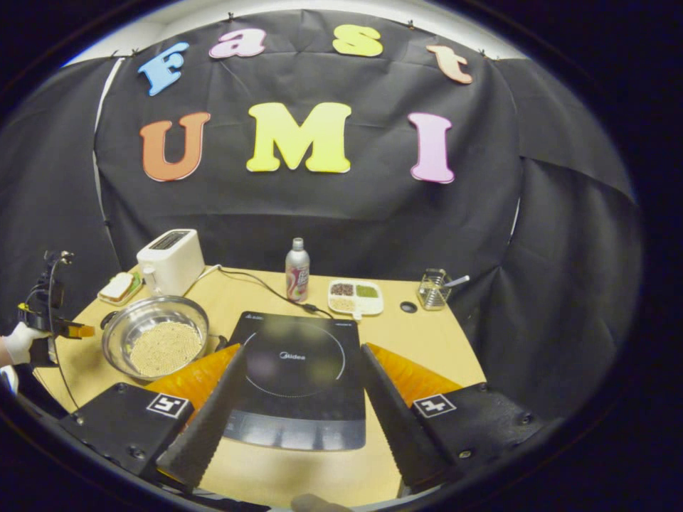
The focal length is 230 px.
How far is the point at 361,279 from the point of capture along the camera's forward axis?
2.549ft

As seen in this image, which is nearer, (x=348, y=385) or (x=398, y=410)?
(x=398, y=410)

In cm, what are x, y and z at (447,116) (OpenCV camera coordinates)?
(42.0, -56.9, 62.2)

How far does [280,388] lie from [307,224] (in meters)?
0.608

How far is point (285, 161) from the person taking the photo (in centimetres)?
69.3

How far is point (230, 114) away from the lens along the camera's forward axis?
0.593 meters

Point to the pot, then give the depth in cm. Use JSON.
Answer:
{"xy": [156, 345], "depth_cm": 33.9}

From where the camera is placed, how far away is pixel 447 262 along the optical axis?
2.846ft

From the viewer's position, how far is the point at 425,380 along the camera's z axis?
0.310 feet

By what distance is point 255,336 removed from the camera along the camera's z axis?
1.433ft

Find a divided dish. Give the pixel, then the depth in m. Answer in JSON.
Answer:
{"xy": [356, 297], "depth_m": 0.664}

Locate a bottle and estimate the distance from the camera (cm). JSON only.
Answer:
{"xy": [296, 270], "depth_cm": 58.8}

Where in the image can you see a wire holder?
(433, 288)

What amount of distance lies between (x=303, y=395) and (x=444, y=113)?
1.008 m

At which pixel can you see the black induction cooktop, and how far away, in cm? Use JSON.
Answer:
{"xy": [298, 363], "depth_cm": 38.1}

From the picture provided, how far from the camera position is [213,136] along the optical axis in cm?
61.8

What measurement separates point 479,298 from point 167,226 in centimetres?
144.3

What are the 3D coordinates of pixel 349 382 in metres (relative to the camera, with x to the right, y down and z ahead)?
(0.025, 0.250, 0.347)

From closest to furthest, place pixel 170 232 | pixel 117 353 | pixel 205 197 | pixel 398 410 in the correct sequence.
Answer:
pixel 398 410, pixel 117 353, pixel 170 232, pixel 205 197

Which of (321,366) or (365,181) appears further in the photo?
(365,181)

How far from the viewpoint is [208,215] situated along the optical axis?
0.745 metres

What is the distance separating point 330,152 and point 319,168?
2.92 inches
